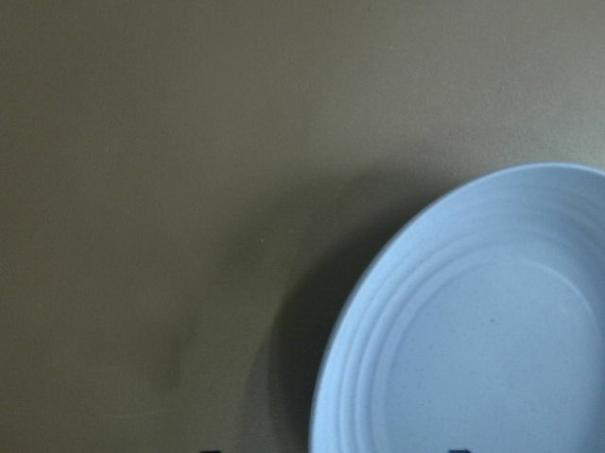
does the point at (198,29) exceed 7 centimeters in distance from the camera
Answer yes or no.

Yes

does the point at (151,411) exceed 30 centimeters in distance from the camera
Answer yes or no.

No

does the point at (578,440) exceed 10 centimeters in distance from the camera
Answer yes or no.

Yes

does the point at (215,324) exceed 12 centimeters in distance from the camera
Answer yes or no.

Yes

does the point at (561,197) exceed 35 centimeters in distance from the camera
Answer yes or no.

No

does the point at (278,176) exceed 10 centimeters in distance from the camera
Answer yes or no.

Yes

